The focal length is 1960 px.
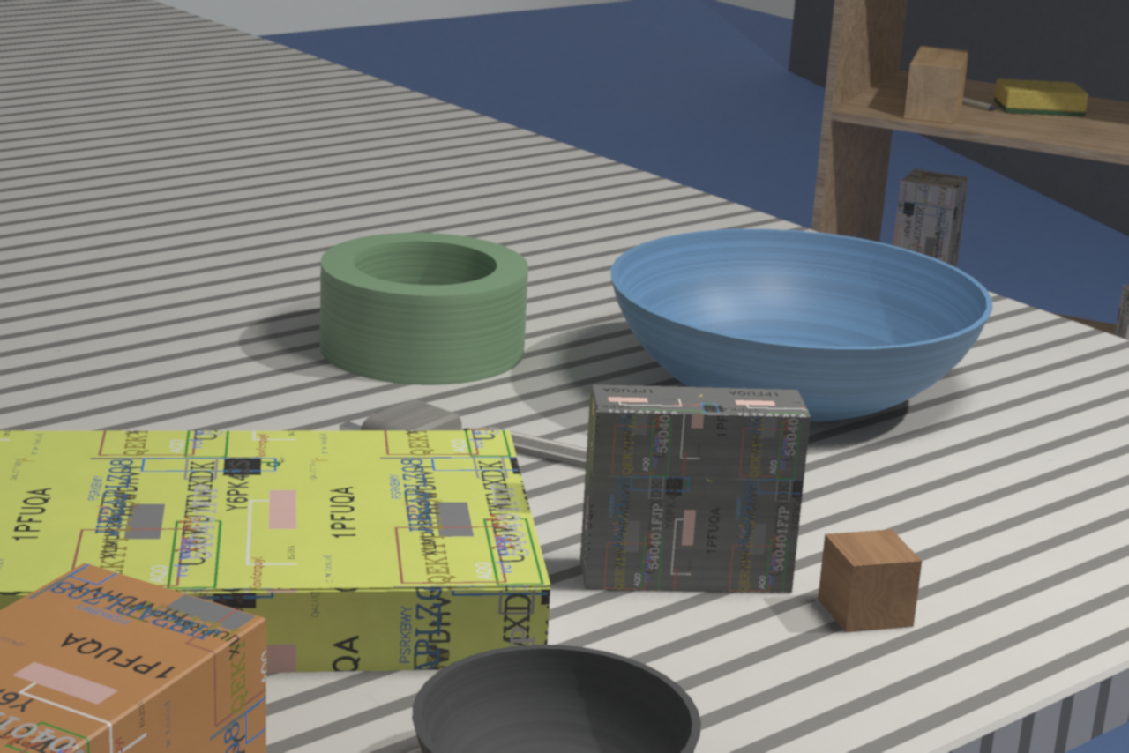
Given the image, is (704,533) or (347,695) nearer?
(347,695)

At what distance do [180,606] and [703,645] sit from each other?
21.9 centimetres

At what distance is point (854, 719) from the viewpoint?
27.97 inches

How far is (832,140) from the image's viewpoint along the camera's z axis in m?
2.522

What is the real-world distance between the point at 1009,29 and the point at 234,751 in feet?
14.313

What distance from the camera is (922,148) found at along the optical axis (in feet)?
16.430

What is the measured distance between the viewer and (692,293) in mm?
1066

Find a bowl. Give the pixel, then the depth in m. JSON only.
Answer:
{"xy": [800, 309], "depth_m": 1.078}

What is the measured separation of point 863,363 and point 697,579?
17.2 cm

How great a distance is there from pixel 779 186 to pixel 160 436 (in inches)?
151.22

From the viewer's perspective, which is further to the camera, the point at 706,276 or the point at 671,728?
the point at 706,276

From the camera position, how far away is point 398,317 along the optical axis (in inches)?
38.85

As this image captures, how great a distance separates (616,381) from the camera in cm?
101.9

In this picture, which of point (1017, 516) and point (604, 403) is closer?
point (604, 403)

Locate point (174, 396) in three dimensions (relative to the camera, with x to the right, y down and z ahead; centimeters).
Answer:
(-19.2, 1.0, 96.7)

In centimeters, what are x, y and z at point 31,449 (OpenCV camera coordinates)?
(-22.1, 3.0, 81.3)

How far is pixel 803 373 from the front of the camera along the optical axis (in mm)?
918

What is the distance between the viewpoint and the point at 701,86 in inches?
218.83
